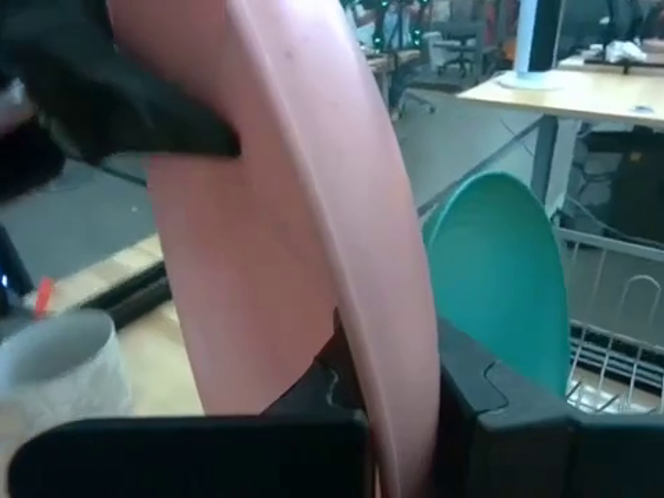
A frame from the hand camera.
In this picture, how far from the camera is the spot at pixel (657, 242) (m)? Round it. That's 2.06m.
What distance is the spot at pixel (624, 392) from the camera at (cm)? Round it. It's 43cm away.
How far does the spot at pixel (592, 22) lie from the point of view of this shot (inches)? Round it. 87in or so.
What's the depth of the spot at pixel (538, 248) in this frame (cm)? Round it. The spot at pixel (538, 248) sits about 36cm away.
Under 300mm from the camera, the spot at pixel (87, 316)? No
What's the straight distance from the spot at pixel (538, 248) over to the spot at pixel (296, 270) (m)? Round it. They're about 0.28m apart.
